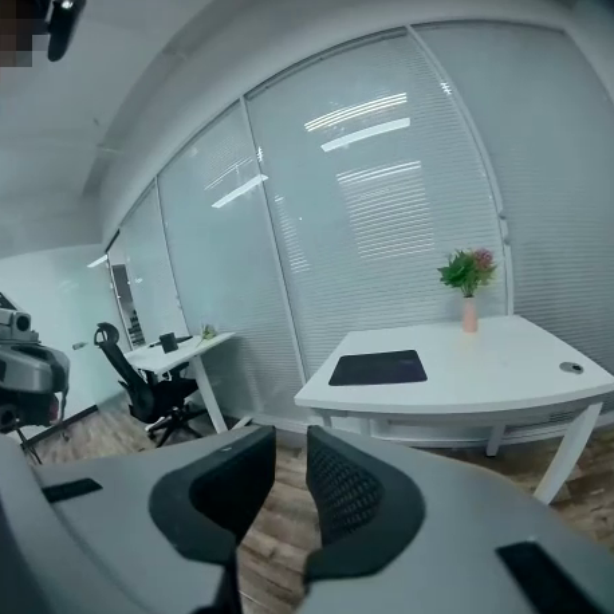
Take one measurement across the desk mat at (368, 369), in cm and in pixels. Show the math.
Actual size: about 26.8 cm
Opposite edges: (333, 372), (421, 365)
Size in the image = sqrt((421 - 333)^2 + (372 - 365)^2) = 88 px
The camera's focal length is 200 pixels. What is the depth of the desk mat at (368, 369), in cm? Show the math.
Distance from the camera = focal length * actual size / size in the image = 200 * 26.8 / 88 = 60.9 cm
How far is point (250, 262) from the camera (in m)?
1.250
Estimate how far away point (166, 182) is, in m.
1.449
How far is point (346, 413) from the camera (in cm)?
49.7
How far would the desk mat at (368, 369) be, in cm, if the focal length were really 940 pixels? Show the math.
Distance from the camera = focal length * actual size / size in the image = 940 * 26.8 / 88 = 286.3 cm
